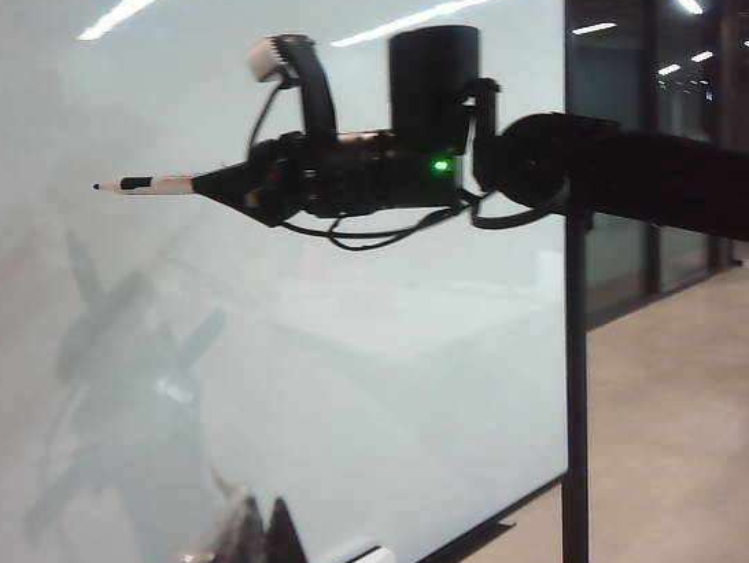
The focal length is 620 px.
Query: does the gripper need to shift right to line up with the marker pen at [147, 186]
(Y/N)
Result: N.
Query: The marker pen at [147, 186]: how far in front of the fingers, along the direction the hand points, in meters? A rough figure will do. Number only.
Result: 0.40
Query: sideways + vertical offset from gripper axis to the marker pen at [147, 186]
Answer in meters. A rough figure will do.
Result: left 0.13, then down 0.10
